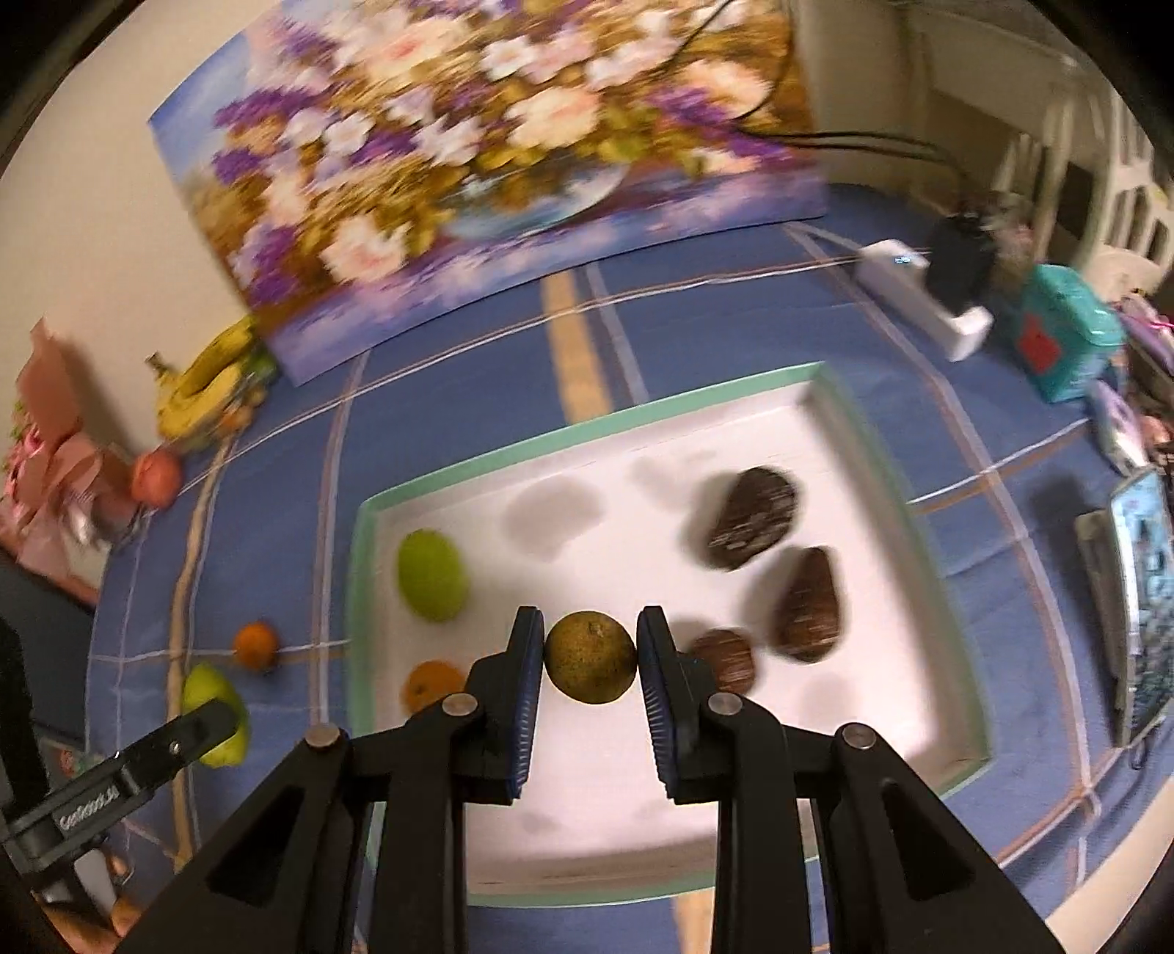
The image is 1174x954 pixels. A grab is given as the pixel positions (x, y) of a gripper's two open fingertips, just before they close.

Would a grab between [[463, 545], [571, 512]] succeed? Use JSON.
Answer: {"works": false, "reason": "finger_hits_object"}

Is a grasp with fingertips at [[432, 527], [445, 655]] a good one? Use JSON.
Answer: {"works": true}

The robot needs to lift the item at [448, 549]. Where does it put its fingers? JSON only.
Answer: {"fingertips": [[398, 638], [497, 536]]}

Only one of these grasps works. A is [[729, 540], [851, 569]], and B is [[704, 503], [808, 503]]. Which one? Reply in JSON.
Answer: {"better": "B", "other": "finger_hits_object"}

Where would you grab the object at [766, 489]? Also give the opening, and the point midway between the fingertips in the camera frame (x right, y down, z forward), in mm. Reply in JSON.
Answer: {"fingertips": [[668, 557], [825, 506]], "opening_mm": 86, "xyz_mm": [82, 14, 211]}

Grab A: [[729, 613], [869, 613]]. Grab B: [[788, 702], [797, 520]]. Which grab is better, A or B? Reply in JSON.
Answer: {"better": "A", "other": "blocked"}

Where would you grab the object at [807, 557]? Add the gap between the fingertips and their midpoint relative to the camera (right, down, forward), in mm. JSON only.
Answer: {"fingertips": [[751, 603], [855, 610]], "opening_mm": 52, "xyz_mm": [102, 48, 187]}

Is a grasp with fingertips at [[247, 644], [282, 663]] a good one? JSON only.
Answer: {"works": true}

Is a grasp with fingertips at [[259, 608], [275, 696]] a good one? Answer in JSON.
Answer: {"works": true}

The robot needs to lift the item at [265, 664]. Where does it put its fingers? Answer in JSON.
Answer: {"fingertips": [[259, 694], [271, 607]]}

